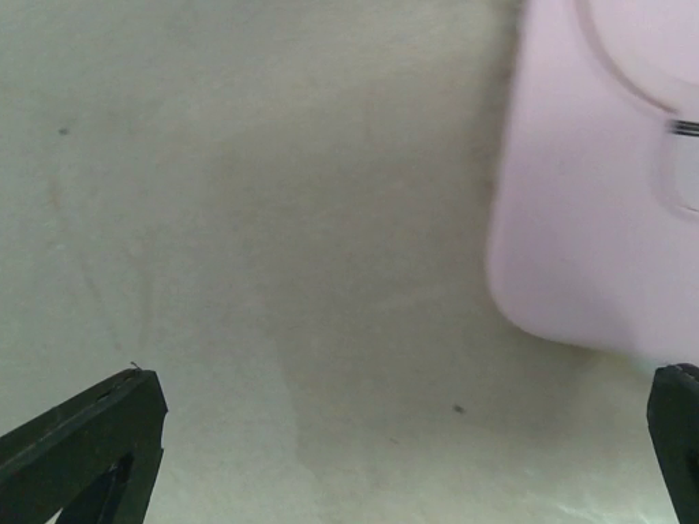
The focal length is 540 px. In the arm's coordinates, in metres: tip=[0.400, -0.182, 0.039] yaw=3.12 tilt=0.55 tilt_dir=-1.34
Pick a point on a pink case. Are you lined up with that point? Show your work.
Pink case: at (661, 231)
Spot straight below the gripper: (422, 369)
Gap right in the image ≈ 0.051 m
Gap up in the image ≈ 0.030 m
Image right, in the arm's axes = (cos(yaw), sin(yaw)) = (cos(3.12), sin(3.12)) = (-1.000, 0.022)
Image up, in the arm's axes = (-sin(yaw), cos(yaw)) = (-0.022, -1.000)
Move = gap right · image right + gap up · image up = 0.051 · (-1.000, 0.022) + 0.030 · (-0.022, -1.000) = (-0.052, -0.029) m
New position = tip + move = (0.400, -0.182) + (-0.052, -0.029) = (0.348, -0.211) m
Distance to move = √((-0.052)² + (-0.029)²) = 0.060 m
Lined up (within 0.02 m)? 0.060 ≥ 0.02, so no
